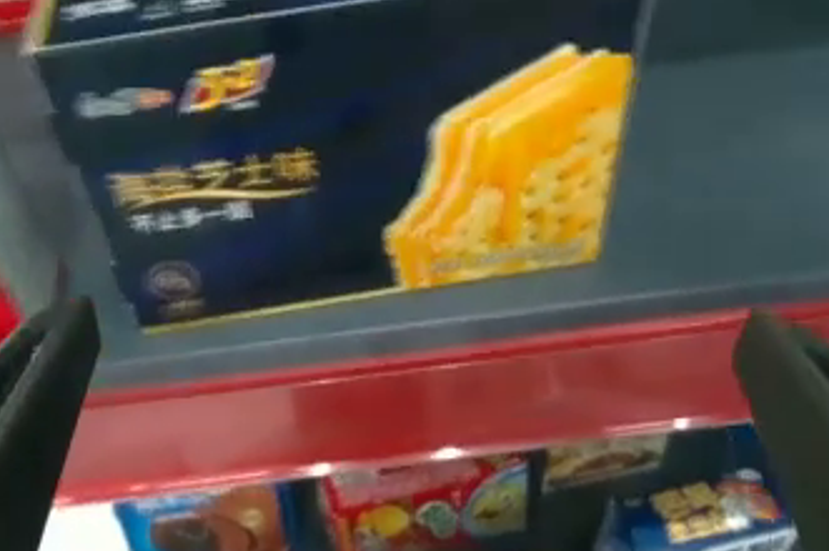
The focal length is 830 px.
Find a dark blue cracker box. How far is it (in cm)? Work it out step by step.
Location: (341, 113)
Endpoints: (74, 160), (632, 80)
Size in pixels = √((632 - 74)² + (160 - 80)²) = 564 px
True size ≈ 15.2 cm
Depth = focal length · true size / size in pixels = 830 · 15.2 / 564 = 22.4 cm
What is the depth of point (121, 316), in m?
0.28
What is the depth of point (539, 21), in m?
0.21
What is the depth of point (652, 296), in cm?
26.0
